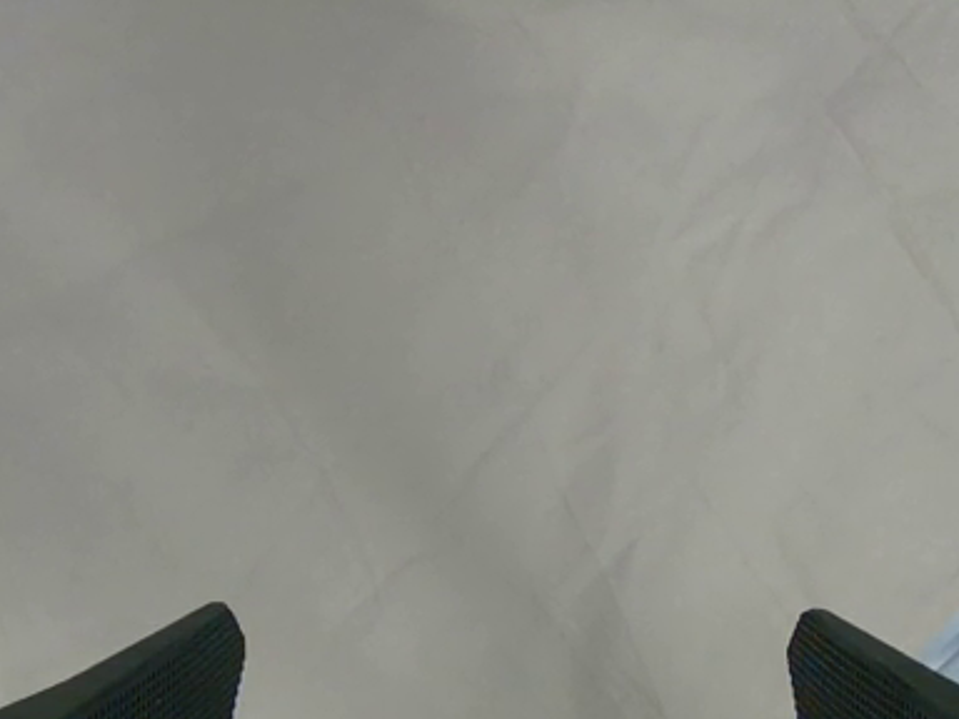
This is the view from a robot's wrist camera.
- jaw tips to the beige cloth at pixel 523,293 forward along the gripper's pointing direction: 19 cm.
